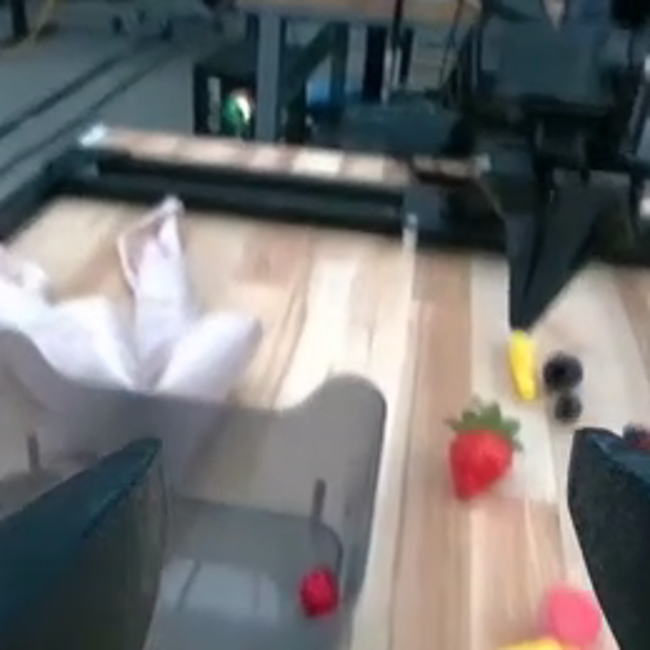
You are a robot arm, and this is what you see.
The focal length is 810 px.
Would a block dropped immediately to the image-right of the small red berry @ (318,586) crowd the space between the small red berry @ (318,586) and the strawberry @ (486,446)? Yes
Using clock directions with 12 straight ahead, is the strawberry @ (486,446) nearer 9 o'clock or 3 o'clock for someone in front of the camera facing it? 9 o'clock
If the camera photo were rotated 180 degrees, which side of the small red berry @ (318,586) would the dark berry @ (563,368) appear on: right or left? Left
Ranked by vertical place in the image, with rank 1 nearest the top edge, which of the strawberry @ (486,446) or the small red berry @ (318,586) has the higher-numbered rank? The small red berry
